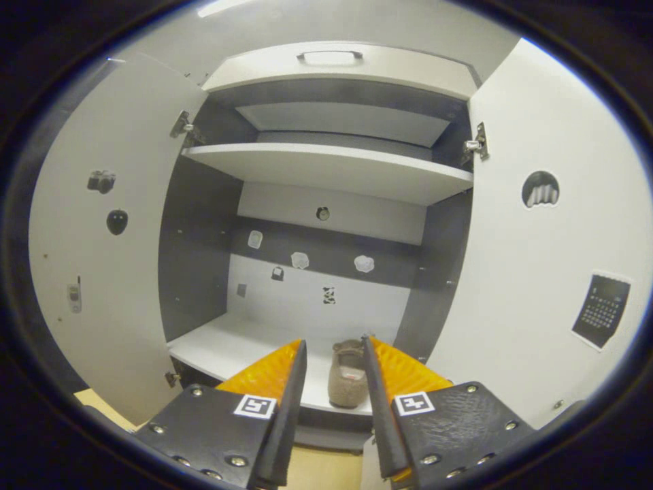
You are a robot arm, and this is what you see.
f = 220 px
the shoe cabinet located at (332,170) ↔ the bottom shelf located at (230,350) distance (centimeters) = 46
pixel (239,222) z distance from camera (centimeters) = 57
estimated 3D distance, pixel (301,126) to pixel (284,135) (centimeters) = 7
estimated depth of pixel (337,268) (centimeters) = 54
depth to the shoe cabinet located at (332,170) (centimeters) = 36
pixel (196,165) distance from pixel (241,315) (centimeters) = 47
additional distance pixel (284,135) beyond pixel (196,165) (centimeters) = 18
